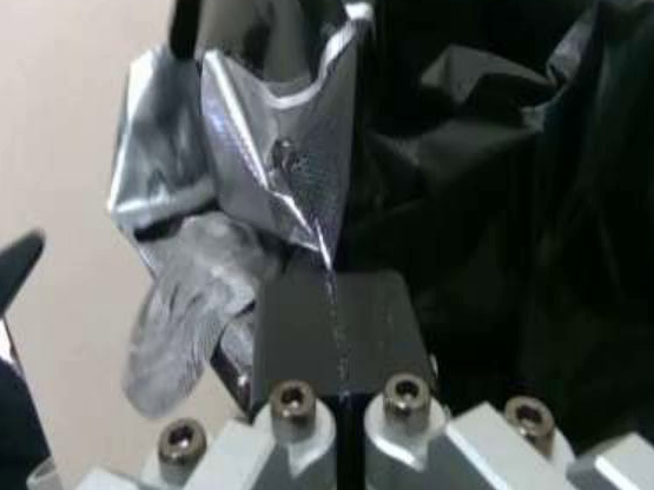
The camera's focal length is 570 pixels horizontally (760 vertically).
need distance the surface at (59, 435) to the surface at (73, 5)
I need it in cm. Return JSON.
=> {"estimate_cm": 40.5}
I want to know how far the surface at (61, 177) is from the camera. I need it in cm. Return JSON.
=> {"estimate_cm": 63.2}
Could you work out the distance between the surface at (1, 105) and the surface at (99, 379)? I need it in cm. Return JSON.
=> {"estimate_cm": 27.4}
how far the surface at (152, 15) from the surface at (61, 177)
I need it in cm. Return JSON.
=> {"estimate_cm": 19.6}
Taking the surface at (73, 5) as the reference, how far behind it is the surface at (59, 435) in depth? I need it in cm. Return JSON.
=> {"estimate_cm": 13.9}
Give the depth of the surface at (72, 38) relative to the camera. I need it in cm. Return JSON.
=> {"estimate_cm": 58.5}
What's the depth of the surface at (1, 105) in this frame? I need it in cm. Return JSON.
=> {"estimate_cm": 65.0}
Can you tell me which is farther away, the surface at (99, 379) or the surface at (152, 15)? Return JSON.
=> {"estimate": "surface at (99, 379)"}
